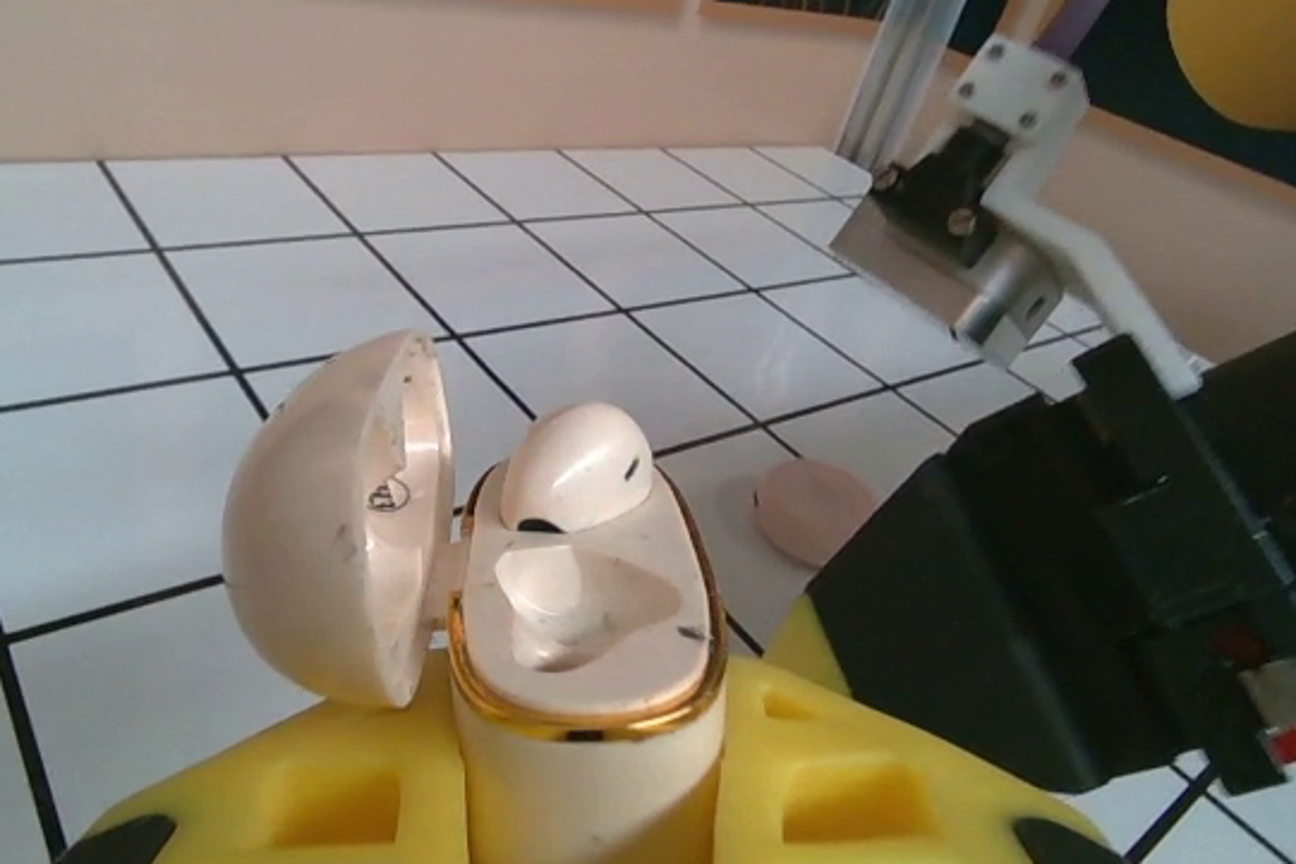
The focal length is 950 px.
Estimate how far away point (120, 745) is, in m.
0.229
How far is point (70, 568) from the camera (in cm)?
27.0
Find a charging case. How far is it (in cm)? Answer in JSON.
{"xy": [588, 750], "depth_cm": 6.5}
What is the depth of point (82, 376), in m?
0.342
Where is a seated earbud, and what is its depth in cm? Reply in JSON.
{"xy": [571, 475], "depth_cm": 9.0}
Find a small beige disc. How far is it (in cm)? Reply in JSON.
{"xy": [815, 506], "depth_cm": 36.7}
